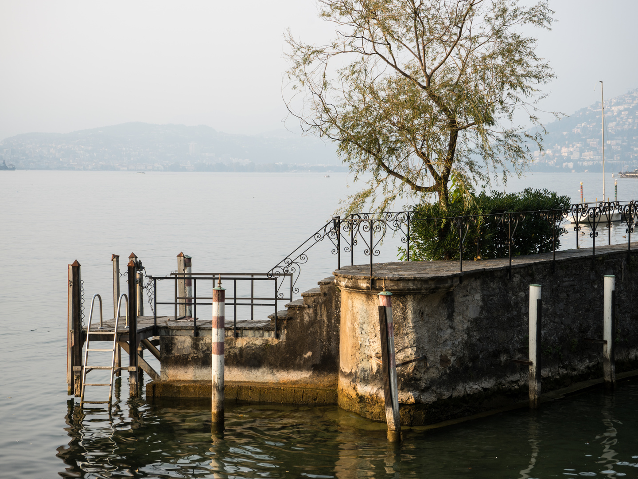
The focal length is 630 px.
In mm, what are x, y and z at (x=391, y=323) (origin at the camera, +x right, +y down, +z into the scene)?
(1055, 1223, 9188)

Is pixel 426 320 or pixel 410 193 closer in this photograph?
pixel 426 320

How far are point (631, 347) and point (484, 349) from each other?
4.55 m

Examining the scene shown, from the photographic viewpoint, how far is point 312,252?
3822cm

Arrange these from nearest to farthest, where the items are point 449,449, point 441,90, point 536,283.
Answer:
point 449,449, point 536,283, point 441,90

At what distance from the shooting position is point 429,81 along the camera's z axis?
14.5m

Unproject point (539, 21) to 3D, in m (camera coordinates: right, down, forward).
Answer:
(5.16, -5.09, 14.91)

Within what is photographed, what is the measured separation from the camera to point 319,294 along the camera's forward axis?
36.9ft

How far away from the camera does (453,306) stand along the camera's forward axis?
33.7 ft

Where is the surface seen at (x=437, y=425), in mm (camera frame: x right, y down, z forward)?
(1881, 2961, 10115)

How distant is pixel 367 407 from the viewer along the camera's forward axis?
10.4 metres

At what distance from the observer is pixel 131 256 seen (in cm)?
1175

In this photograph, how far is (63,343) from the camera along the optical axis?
57.7 ft

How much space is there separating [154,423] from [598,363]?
8628 mm

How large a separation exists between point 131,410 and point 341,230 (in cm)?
529

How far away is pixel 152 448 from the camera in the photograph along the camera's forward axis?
9.93m

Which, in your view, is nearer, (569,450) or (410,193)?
(569,450)

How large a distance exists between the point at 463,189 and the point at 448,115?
6.21 ft

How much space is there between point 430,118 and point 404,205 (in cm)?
250

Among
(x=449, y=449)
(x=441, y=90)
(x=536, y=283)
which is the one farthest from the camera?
(x=441, y=90)

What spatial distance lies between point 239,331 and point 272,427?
1874 millimetres

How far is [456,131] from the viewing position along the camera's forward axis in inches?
570
